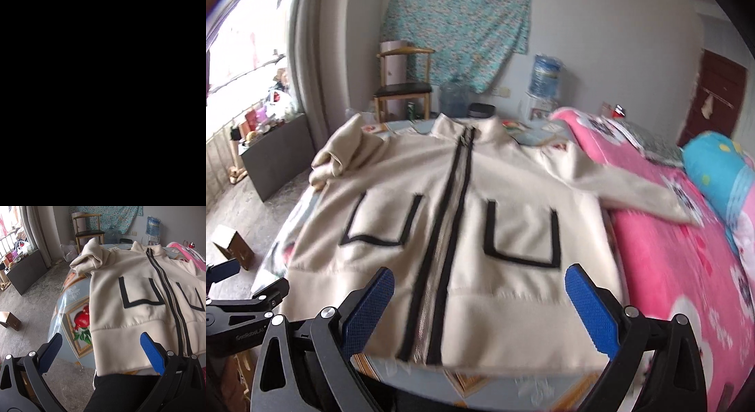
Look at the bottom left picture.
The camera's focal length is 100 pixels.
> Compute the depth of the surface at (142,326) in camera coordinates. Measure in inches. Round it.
It's 8 in away.
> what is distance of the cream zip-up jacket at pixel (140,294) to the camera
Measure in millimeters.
Estimated at 243 mm.
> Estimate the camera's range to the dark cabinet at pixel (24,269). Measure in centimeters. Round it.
The dark cabinet at pixel (24,269) sits about 89 cm away.
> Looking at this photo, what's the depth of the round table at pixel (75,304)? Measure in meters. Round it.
Its depth is about 0.26 m.
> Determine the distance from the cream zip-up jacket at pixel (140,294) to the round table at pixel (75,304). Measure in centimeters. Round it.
It's about 18 cm.
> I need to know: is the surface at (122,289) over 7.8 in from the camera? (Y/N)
Y
